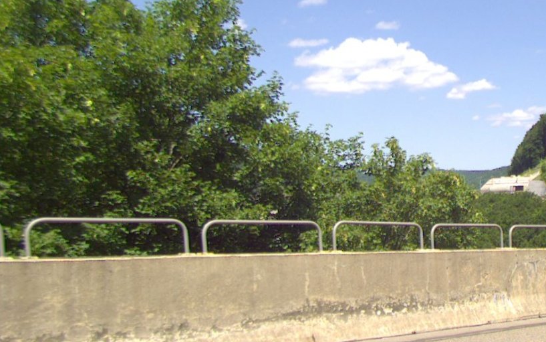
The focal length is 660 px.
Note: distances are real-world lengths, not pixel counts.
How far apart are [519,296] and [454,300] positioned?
158 cm

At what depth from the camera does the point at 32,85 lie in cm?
1165

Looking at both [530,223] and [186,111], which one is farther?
[186,111]

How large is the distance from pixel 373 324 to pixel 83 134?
23.3 feet

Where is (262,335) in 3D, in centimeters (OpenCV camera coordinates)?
(-12, 194, 820)

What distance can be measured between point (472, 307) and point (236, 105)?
7036mm

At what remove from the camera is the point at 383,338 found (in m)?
8.71

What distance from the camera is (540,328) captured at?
9.35 metres

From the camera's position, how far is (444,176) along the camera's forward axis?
52.5ft

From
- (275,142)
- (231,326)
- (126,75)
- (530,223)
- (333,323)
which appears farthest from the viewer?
(275,142)

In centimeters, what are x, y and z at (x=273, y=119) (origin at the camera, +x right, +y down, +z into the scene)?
(7, -119, 1645)

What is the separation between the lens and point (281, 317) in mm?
8447

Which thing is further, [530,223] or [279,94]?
[279,94]

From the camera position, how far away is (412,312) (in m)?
9.44

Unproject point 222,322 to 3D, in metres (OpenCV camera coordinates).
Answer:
(-0.57, 1.73, 8.05)

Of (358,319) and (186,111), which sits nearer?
(358,319)

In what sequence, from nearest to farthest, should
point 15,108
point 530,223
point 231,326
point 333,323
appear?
point 231,326 → point 333,323 → point 530,223 → point 15,108

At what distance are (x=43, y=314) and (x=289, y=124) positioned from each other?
1014 cm

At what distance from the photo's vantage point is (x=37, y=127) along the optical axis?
1347 cm

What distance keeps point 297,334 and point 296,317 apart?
0.76 feet

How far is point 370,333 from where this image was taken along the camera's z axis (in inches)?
350

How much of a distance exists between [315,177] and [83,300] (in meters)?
8.94

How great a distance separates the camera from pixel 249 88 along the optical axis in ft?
48.5
